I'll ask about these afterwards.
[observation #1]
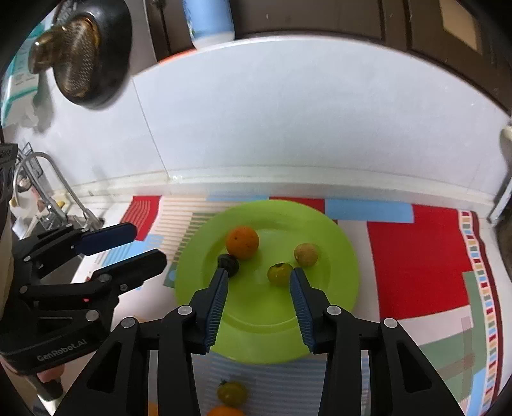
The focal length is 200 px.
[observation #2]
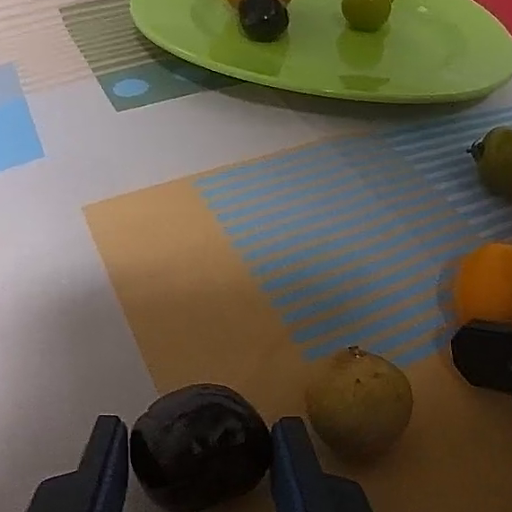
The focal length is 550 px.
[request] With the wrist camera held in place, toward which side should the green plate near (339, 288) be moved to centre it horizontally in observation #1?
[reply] left
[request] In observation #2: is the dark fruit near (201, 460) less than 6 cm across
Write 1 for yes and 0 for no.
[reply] 1
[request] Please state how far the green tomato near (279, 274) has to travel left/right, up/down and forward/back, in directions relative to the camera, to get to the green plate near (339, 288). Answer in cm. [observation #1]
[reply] right 6.7, down 1.8 and back 0.9
